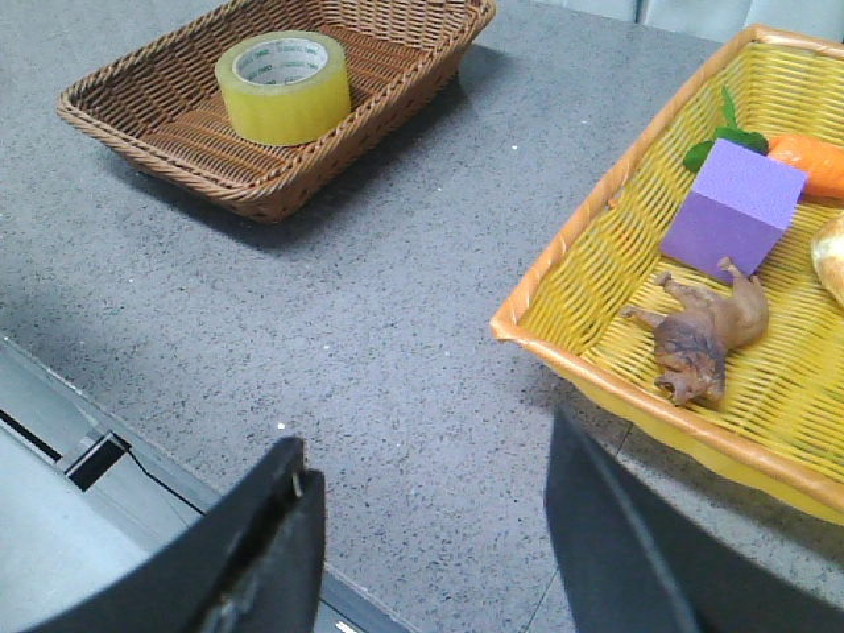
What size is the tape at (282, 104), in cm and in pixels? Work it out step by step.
Physical size ≈ 10.5 cm
Endpoints: (224, 101), (346, 74)
Size in the image = sqrt((346 - 224)^2 + (101 - 74)^2) = 125 px
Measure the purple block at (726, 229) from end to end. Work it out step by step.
Physical size ≈ 8.1 cm
Endpoints: (704, 272), (766, 157)
Size in the image = sqrt((766 - 704)^2 + (272 - 157)^2) = 131 px
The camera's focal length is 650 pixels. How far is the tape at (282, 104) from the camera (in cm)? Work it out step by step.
Distance from the camera = focal length * physical size / size in the image = 650 * 10.5 / 125 = 54.6 cm
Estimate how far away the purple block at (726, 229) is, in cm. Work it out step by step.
Distance from the camera = focal length * physical size / size in the image = 650 * 8.1 / 131 = 40.2 cm
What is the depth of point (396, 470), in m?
0.37
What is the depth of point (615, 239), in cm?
42.4
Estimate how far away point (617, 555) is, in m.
0.08
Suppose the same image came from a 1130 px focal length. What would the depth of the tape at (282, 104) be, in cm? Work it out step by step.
Distance from the camera = focal length * physical size / size in the image = 1130 * 10.5 / 125 = 94.9 cm
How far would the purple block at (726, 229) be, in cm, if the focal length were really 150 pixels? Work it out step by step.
Distance from the camera = focal length * physical size / size in the image = 150 * 8.1 / 131 = 9.3 cm
